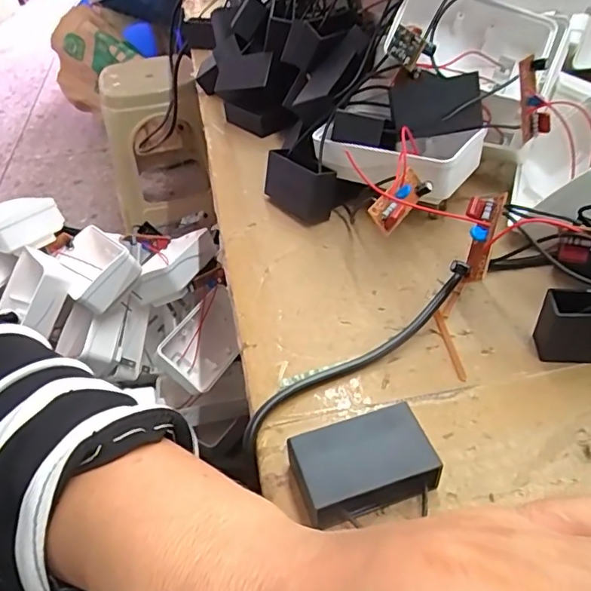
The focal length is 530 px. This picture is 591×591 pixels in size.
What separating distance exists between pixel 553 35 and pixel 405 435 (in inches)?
10.26

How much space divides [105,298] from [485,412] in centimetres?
30.4

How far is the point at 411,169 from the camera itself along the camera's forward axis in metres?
0.279

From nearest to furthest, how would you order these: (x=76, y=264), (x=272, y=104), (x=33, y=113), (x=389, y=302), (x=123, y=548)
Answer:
1. (x=123, y=548)
2. (x=389, y=302)
3. (x=272, y=104)
4. (x=76, y=264)
5. (x=33, y=113)

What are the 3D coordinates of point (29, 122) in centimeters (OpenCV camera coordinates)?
(-121.5, -78.9, 242.8)

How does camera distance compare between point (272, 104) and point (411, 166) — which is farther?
point (272, 104)

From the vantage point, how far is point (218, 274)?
47.3cm

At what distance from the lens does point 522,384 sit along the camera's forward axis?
226 mm

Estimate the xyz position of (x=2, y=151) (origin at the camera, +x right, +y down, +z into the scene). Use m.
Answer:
(-1.212, -0.594, 2.204)

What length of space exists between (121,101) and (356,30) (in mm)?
1217

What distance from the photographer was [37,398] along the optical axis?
206 millimetres

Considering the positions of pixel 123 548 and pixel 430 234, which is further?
pixel 430 234

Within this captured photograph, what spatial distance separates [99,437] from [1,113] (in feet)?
9.281

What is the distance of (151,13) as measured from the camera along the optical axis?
2.073 meters

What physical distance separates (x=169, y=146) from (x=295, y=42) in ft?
5.440

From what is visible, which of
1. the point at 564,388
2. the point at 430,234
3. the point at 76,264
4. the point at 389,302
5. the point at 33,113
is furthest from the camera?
the point at 33,113

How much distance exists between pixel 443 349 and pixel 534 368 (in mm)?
39

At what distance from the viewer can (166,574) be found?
0.136 metres

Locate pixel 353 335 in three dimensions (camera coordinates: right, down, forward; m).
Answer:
(0.028, 0.019, 0.253)

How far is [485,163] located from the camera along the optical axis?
1.160 ft

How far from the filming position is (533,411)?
21.9cm

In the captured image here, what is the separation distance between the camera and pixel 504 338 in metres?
0.247

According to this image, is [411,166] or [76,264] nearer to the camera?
[411,166]
